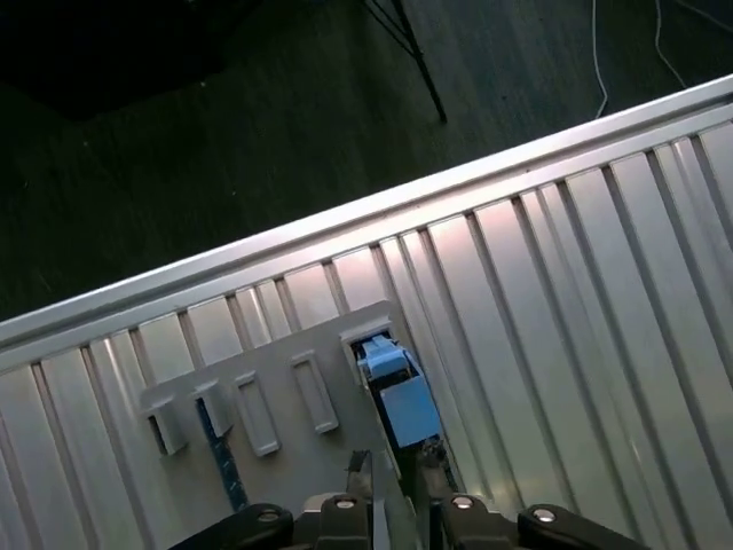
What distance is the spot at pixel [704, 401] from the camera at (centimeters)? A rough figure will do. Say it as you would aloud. thirty-six centimetres
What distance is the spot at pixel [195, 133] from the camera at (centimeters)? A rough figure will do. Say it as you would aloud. one hundred seventeen centimetres
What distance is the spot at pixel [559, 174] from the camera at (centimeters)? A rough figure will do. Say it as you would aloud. thirty-six centimetres
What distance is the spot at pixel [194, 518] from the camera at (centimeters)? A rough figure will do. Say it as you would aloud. thirty-four centimetres
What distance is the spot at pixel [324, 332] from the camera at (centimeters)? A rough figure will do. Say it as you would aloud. thirty-five centimetres
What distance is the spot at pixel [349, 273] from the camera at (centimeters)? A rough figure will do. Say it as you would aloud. thirty-five centimetres
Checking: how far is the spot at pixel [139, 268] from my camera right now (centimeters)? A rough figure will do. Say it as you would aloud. one hundred fifteen centimetres
